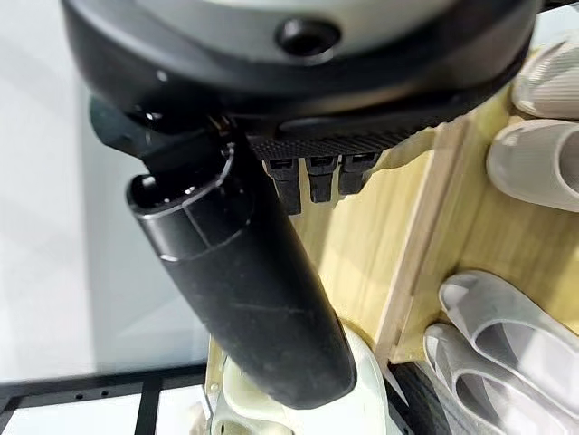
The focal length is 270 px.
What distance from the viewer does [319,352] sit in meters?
0.071

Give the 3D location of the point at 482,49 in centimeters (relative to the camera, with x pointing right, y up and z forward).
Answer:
(3.4, 3.0, 4.7)

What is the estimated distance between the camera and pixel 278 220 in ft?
0.193

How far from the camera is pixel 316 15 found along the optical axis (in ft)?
0.131

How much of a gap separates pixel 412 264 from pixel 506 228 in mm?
282

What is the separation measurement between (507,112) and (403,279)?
0.296 meters

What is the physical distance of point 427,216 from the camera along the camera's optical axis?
138mm

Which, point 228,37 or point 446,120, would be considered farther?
point 446,120

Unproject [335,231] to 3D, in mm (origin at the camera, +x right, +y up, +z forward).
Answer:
(34, -4, 194)

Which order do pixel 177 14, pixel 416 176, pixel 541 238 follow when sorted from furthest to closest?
pixel 541 238, pixel 416 176, pixel 177 14

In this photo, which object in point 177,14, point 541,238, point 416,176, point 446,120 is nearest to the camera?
point 177,14

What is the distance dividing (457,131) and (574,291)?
1.015 ft

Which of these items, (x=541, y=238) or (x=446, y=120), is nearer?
(x=446, y=120)

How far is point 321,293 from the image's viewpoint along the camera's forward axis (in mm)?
71

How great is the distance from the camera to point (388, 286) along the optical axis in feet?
0.516

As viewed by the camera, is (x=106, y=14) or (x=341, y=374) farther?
(x=341, y=374)

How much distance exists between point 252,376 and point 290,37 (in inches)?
2.97

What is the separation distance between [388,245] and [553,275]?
11.55 inches

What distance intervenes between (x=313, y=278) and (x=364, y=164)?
59 millimetres

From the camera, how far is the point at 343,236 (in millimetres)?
189

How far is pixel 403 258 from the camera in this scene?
0.148 meters

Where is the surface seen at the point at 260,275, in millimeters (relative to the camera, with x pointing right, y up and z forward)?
(-6, -10, 57)

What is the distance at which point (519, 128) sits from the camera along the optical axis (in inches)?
11.54
